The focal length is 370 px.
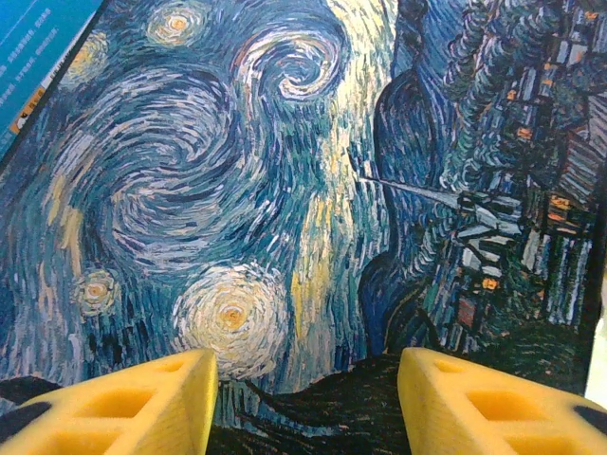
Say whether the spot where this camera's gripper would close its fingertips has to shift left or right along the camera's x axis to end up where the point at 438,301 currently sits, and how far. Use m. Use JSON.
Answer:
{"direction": "right", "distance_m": 0.035}

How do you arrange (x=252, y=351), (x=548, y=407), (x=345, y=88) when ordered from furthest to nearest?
(x=345, y=88), (x=252, y=351), (x=548, y=407)

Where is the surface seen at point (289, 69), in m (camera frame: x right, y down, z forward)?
(-0.004, -0.051, 0.120)

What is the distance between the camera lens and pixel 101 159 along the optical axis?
0.376 ft

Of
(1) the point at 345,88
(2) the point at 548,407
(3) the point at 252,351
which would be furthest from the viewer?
(1) the point at 345,88

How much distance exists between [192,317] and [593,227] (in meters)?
0.109

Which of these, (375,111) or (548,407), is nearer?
(548,407)

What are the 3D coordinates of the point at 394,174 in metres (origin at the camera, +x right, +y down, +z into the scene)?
(0.027, -0.016, 0.112)

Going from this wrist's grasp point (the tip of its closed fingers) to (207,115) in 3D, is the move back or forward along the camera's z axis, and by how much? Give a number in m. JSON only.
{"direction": "forward", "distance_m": 0.022}

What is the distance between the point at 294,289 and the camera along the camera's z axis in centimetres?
10.1

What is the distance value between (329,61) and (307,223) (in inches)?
2.16

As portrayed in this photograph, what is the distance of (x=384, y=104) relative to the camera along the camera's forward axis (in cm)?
11.7

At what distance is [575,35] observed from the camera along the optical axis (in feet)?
0.373

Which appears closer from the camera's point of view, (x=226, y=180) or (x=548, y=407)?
(x=548, y=407)

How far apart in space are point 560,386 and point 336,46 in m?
0.115

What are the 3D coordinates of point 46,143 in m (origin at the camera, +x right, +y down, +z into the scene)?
(-0.082, -0.027, 0.118)

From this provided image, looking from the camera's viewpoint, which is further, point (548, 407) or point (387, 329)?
point (387, 329)

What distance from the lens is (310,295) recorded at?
101mm

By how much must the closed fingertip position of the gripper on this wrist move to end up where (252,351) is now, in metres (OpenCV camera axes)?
(-0.014, 0.003, 0.002)

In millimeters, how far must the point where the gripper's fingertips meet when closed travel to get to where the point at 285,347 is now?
6

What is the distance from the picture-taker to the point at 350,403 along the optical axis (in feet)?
0.307

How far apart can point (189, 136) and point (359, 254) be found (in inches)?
2.50

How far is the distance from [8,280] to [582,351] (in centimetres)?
15.3

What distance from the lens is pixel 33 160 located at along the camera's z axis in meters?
0.116

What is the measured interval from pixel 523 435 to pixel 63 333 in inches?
4.33

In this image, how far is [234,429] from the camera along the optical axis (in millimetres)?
91

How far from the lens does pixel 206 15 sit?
129mm
